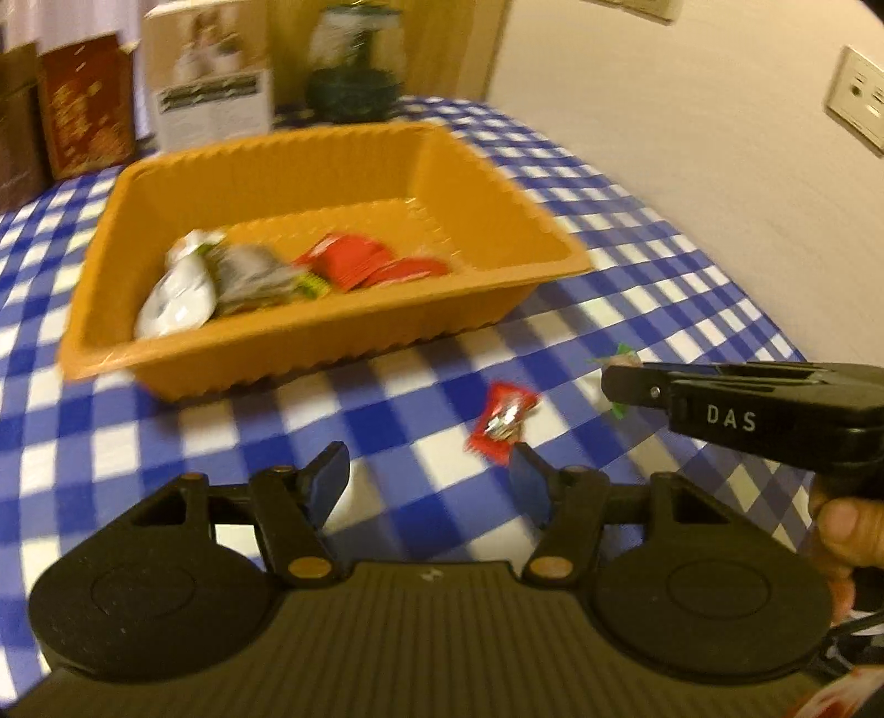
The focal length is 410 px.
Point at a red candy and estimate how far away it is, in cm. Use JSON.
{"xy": [498, 429], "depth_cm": 19.8}
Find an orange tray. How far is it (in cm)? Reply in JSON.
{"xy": [409, 185], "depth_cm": 34.1}
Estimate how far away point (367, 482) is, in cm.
18.1
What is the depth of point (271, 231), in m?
0.295
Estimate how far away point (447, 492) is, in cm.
18.3
